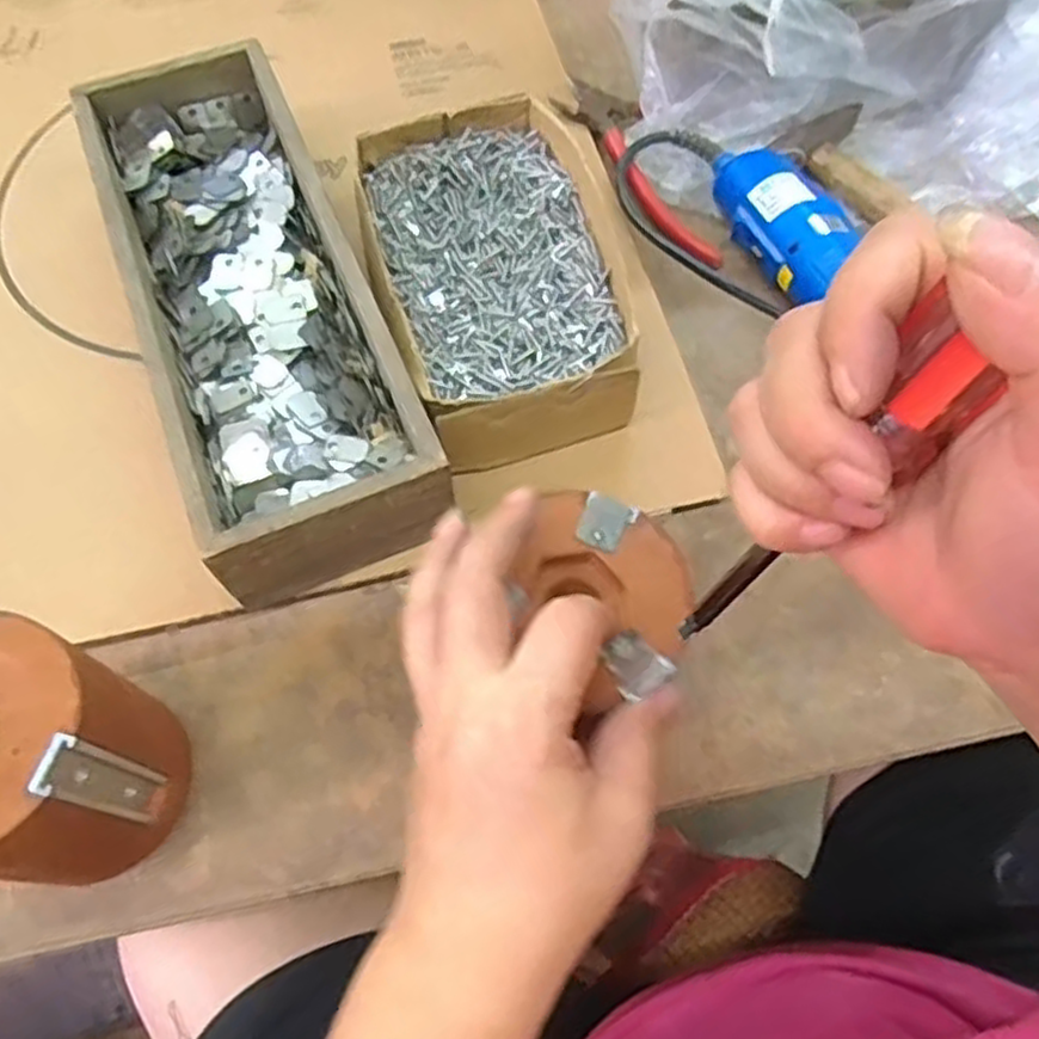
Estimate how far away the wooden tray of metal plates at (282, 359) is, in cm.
40.2
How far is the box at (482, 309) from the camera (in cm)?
41.4
